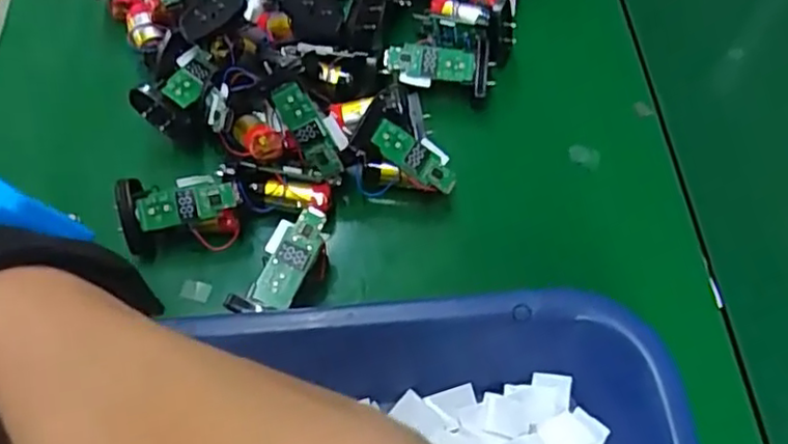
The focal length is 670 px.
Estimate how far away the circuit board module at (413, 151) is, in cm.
29.9
